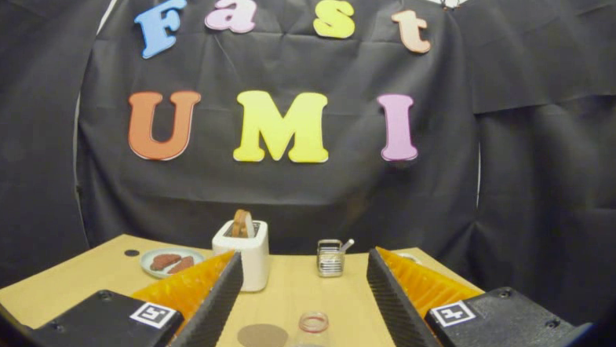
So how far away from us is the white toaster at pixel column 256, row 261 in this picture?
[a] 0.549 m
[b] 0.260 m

a

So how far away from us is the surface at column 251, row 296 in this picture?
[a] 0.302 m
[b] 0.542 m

b

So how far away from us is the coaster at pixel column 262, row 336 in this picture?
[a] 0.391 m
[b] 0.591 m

a

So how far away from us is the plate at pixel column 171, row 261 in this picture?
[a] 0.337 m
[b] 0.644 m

b

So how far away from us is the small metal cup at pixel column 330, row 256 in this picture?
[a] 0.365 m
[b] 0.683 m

b

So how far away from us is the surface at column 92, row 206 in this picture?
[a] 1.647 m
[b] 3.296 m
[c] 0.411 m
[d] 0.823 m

d

